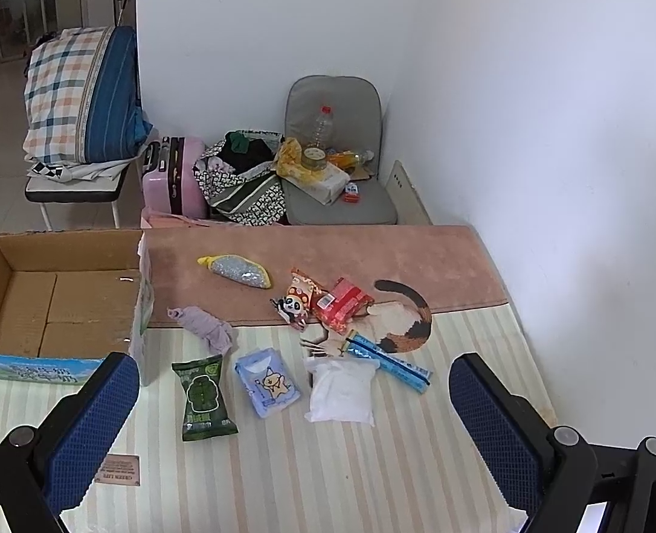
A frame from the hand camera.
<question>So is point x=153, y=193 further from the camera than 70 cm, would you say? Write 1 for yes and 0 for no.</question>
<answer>1</answer>
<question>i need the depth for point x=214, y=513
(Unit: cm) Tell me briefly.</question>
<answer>Relative to the camera, point x=214, y=513 sits at a depth of 42.8 cm.</answer>
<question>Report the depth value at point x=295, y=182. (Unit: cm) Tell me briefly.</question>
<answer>Point x=295, y=182 lies at roughly 131.9 cm from the camera.</answer>
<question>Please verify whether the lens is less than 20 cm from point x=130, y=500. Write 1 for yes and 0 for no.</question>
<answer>0</answer>
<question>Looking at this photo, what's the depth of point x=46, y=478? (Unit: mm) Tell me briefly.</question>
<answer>In this image, the depth of point x=46, y=478 is roughly 52 mm.</answer>
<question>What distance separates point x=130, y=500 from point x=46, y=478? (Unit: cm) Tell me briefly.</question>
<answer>distance from point x=130, y=500 to point x=46, y=478 is roughly 50.8 cm</answer>
